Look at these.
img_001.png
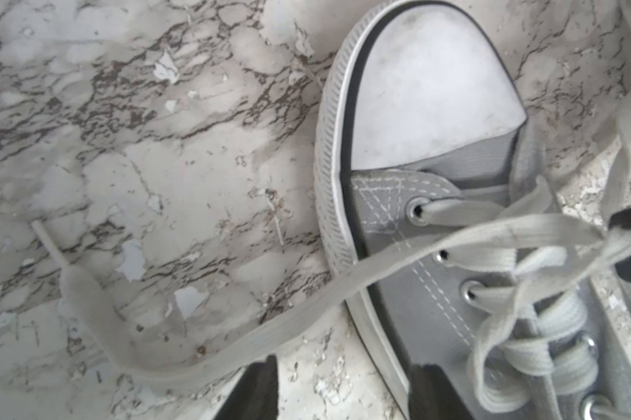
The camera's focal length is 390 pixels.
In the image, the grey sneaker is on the right.
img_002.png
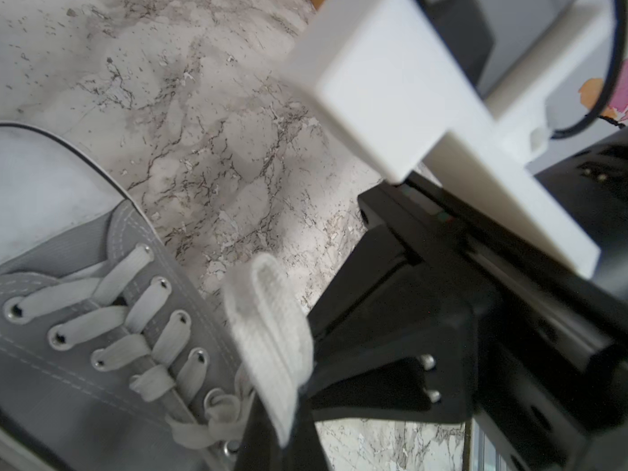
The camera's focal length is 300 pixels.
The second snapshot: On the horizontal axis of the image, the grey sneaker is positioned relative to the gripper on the left.
